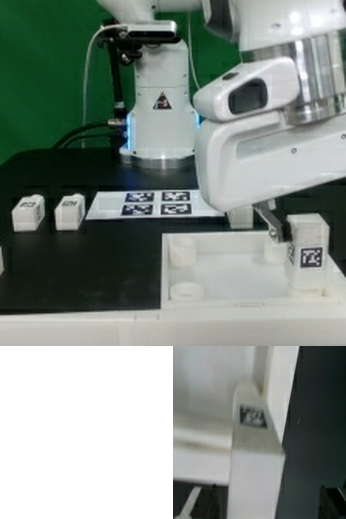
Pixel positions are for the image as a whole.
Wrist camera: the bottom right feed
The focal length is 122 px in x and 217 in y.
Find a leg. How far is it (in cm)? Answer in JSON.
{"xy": [254, 446], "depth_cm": 7.1}
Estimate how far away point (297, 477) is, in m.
0.205
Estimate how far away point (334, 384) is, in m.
0.179
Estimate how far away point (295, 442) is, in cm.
18.9
